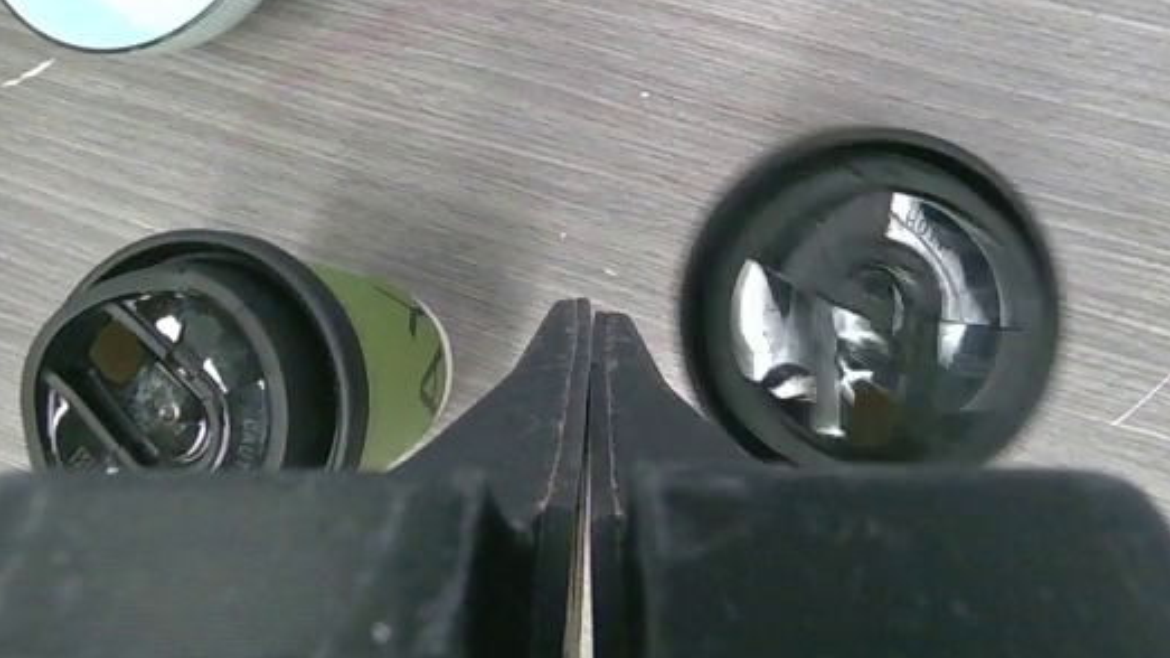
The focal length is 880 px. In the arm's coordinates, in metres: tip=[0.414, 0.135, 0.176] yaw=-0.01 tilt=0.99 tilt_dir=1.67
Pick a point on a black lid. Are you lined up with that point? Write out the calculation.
Black lid: pixel (873, 285)
Going straight down, the gripper lands at: (675, 328)
Gap right in the image ≈ 0.062 m
Gap up in the image ≈ 0.013 m
Image right, in the arm's axes = (cos(yaw), sin(yaw)) = (cos(-0.01), sin(-0.01)) = (1.000, -0.010)
Image up, in the arm's axes = (-sin(yaw), cos(yaw)) = (0.010, 1.000)
Move = gap right × image right + gap up × image up = 0.062 × (1.000, -0.010) + 0.013 × (0.010, 1.000) = (0.062, 0.012) m
New position = tip + move = (0.414, 0.135) + (0.062, 0.012) = (0.476, 0.147) m
Distance to move = √(0.062² + 0.012²) = 0.063 m
Lined up (within 0.02 m)? 0.063 ≥ 0.02, so no
